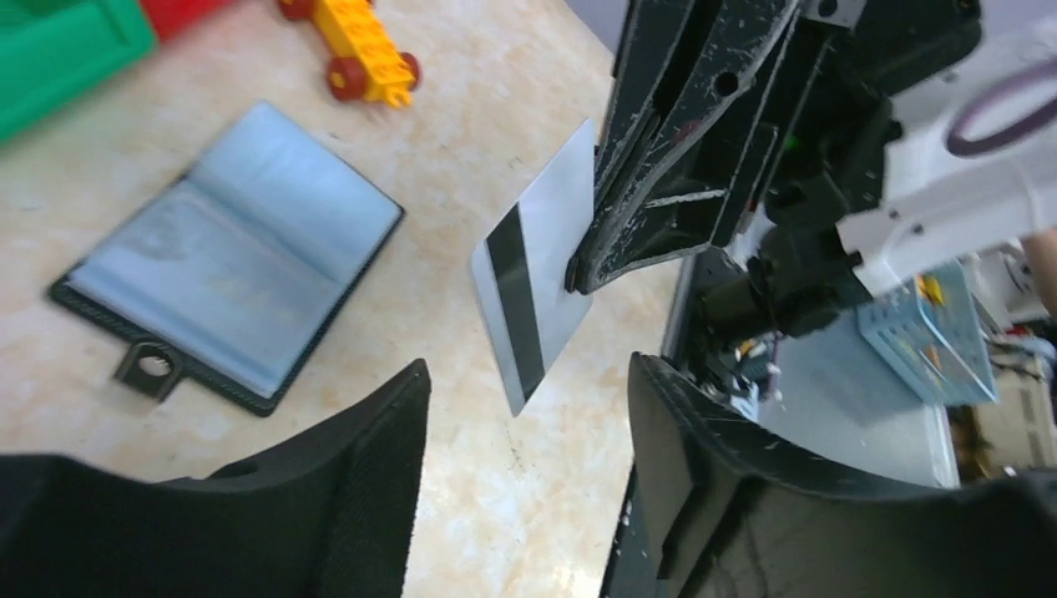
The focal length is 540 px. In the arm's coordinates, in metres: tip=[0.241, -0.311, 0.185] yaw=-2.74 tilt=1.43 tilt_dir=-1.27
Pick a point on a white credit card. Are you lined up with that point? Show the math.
White credit card: pixel (534, 314)
Going straight down, the gripper lands at: (516, 380)
Gap right in the picture ≈ -0.003 m
Gap up in the picture ≈ 0.015 m
Picture right, in the arm's axes = (cos(yaw), sin(yaw)) = (cos(-2.74), sin(-2.74)) = (-0.920, -0.391)
Picture up, in the arm's axes = (-sin(yaw), cos(yaw)) = (0.391, -0.920)
Move = gap right · picture right + gap up · picture up = -0.003 · (-0.920, -0.391) + 0.015 · (0.391, -0.920) = (0.009, -0.013) m
New position = tip + move = (0.241, -0.311) + (0.009, -0.013) = (0.250, -0.324) m
Length of the move = √(0.009² + (-0.013)²) = 0.016 m
Lined up (within 0.02 m)? 0.016 < 0.02, so yes
